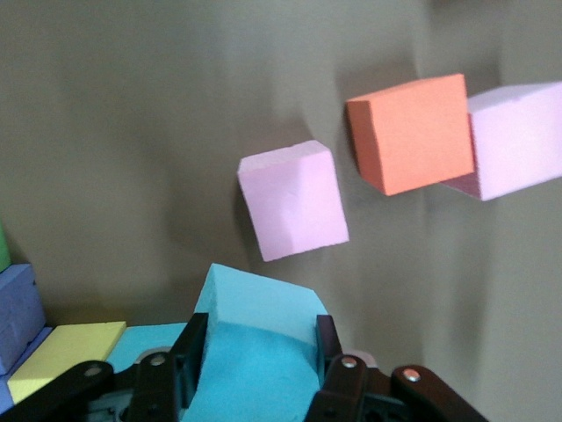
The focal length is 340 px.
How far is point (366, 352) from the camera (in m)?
0.328
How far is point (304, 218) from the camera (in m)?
0.223
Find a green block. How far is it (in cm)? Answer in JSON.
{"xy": [4, 255], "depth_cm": 26.9}
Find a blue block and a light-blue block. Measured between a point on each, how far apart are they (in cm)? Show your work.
Blue block: pixel (22, 316), depth ≈ 26.5 cm
Light-blue block: pixel (258, 371), depth ≈ 13.3 cm
Gap across the image ≈ 19.6 cm
Depth gap = 26.5 - 13.3 = 13.2 cm
Total distance = √(gap across the image² + depth gap²) = √(19.6² + 13.2²) = 23.6 cm
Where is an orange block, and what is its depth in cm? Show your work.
Location: (410, 129)
Opposite edges: (356, 147), (468, 124)
Apparent size = √((468 - 356)² + (147 - 124)²) = 114 px
Actual size ≈ 7.6 cm
Distance = focal length · actual size / apparent size = 340 · 7.6 / 114 = 22.7 cm
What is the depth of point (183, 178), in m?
0.268
